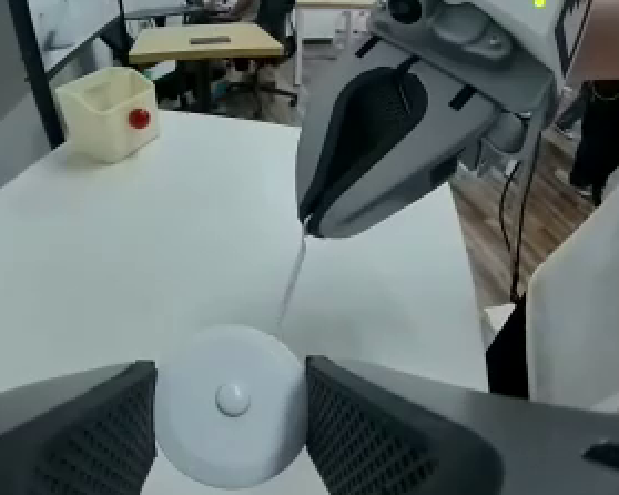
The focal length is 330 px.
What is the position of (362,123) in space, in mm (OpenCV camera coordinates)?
(32, -68, 182)

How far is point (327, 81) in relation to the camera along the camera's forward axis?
0.575 ft

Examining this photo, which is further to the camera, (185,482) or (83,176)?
(83,176)

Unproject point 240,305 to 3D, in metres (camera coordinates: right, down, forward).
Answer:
(-0.058, 0.051, 0.289)

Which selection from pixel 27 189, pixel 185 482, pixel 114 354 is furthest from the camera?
pixel 27 189

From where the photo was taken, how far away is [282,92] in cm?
257.1

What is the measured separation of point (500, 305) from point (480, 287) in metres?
0.11

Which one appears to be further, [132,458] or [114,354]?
[114,354]

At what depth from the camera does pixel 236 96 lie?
254.5 cm

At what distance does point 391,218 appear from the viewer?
392 millimetres

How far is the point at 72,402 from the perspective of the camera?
0.06 meters

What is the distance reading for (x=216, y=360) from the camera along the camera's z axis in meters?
0.10

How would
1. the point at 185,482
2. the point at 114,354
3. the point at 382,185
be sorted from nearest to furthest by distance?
the point at 382,185, the point at 185,482, the point at 114,354

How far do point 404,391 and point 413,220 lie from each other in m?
0.34

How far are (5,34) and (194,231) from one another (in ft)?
3.62

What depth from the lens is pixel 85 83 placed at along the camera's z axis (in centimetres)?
37.2

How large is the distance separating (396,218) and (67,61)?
835 mm

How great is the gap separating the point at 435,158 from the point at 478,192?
81.37 inches

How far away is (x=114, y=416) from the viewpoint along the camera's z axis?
68mm

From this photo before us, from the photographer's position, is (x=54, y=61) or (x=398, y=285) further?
(x=54, y=61)

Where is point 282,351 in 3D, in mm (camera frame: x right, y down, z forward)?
(-8, 34, 109)

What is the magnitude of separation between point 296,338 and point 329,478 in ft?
0.61

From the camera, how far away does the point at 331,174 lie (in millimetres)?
168
